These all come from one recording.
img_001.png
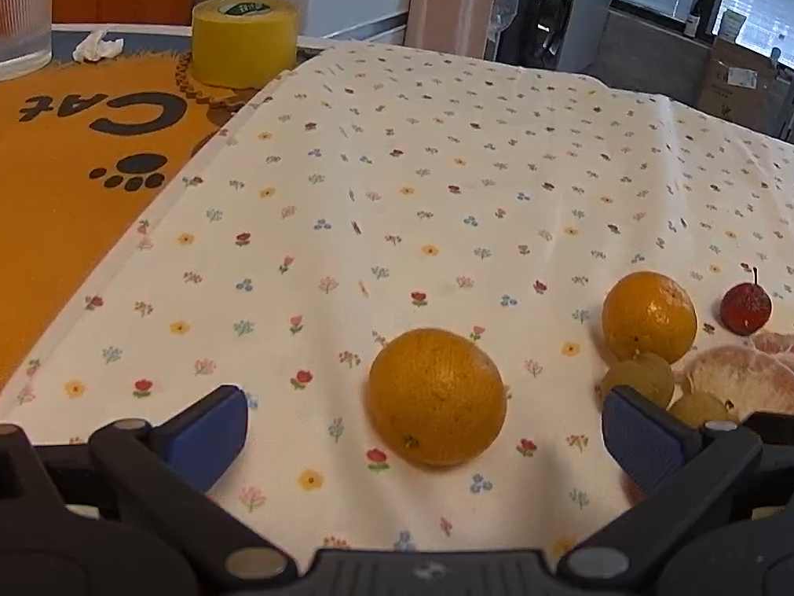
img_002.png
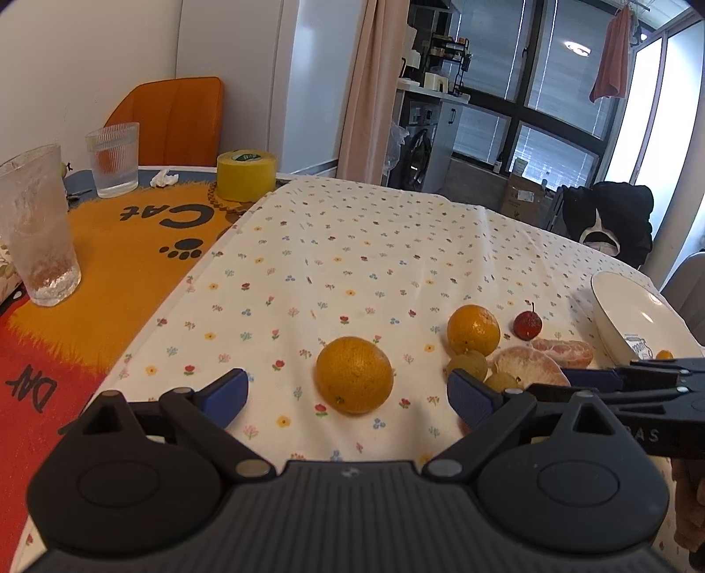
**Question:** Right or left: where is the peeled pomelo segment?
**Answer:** right

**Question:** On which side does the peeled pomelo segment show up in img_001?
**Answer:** right

